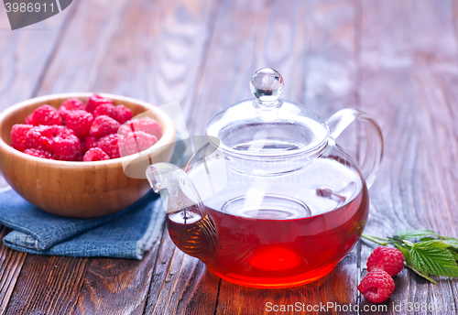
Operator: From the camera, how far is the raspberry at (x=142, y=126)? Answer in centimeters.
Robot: 61 cm
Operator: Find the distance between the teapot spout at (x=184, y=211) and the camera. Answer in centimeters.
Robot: 51 cm
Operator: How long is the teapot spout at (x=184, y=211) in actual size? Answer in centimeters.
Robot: 7 cm
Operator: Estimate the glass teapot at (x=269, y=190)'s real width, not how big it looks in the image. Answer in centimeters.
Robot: 15 cm
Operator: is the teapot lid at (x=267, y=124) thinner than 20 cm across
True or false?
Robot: true
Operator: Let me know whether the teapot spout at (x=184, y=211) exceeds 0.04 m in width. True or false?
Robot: false
